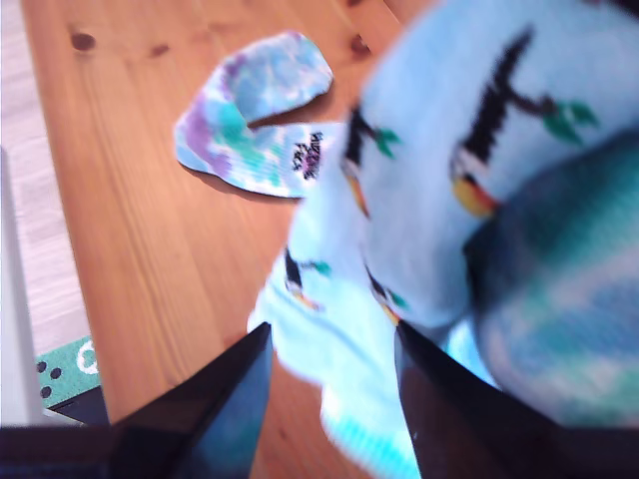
Can you tell how far the surface at (213,134) is from the camera? (in cm)
Answer:
37.3
How distant is the surface at (146,420) from the surface at (303,417)? (in cm)
Answer:
24.0
I'd like the distance from the camera to the surface at (147,365). (in cm)
Answer:
32.0
Which is further into the scene, the surface at (95,314) or the surface at (146,420)?
Answer:
surface at (95,314)
How far does the surface at (303,417) lie from the point of view of this shot? (in cm)
Answer:
30.4
